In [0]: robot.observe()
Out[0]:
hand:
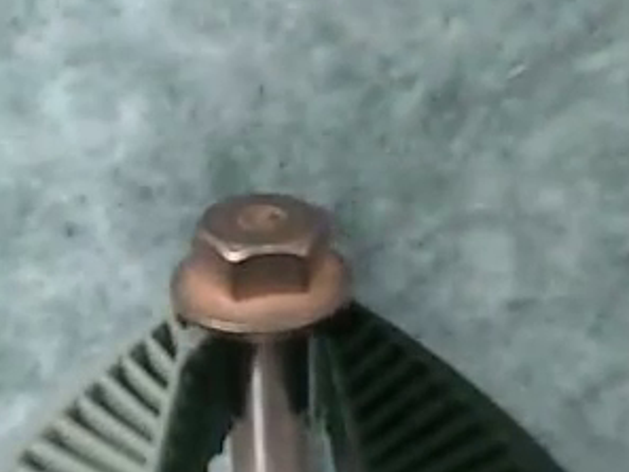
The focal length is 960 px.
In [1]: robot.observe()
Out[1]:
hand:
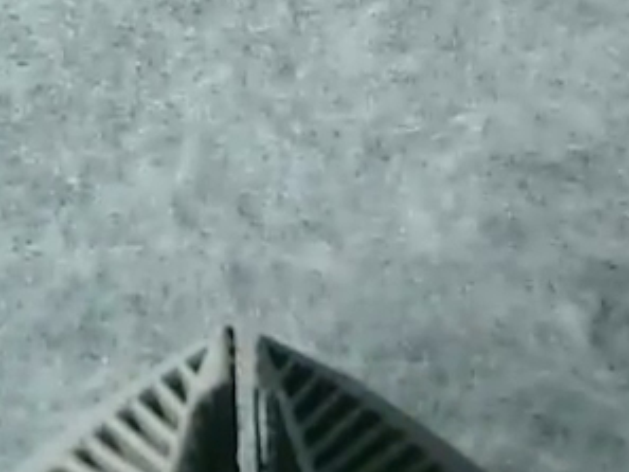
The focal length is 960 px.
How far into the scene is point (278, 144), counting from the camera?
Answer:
19.0cm
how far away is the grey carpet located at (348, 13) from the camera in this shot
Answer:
19.9cm
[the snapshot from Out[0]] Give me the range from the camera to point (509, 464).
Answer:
9.4cm
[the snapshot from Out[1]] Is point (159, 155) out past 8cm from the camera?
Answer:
yep
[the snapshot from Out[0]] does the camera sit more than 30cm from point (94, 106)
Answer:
nope
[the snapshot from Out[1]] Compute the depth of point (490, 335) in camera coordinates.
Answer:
17.9cm
